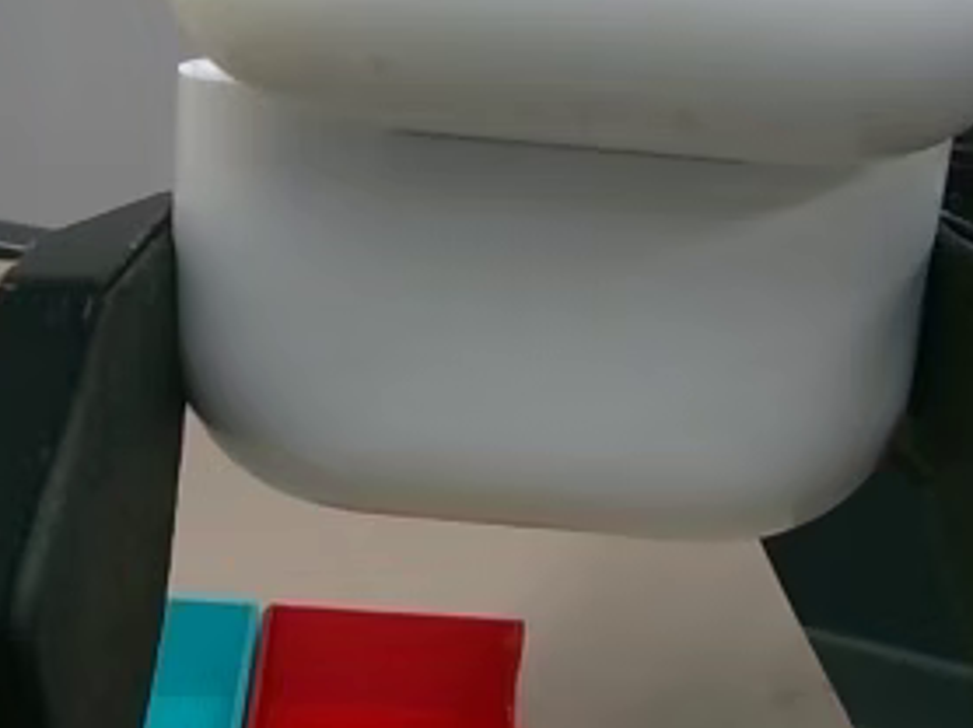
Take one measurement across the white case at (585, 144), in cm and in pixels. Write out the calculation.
True span: about 4.9 cm
Edge pixels: (177, 108), (944, 177)
Apparent span = sqrt((944 - 177)^2 + (177 - 108)^2) = 770 px
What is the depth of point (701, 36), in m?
0.073
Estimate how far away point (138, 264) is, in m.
0.087
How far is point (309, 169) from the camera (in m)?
0.087
